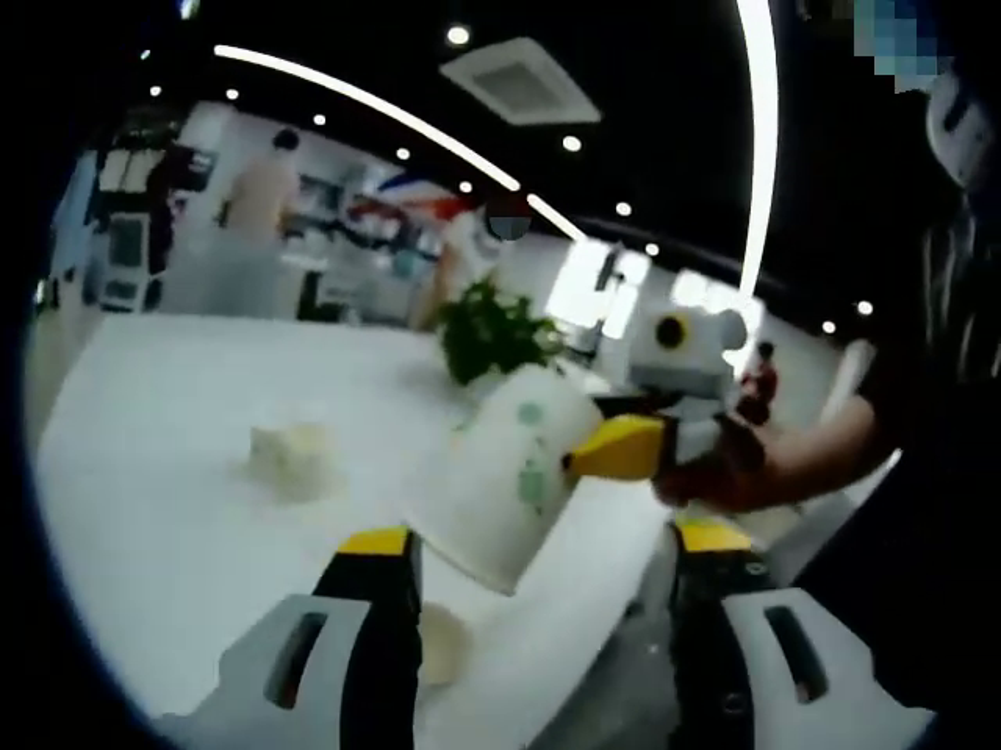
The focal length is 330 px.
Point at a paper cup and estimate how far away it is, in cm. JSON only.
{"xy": [498, 488], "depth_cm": 10.3}
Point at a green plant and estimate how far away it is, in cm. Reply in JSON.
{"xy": [491, 328], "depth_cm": 75.9}
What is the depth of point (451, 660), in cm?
16.1
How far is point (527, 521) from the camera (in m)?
0.106
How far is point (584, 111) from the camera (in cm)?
179.7
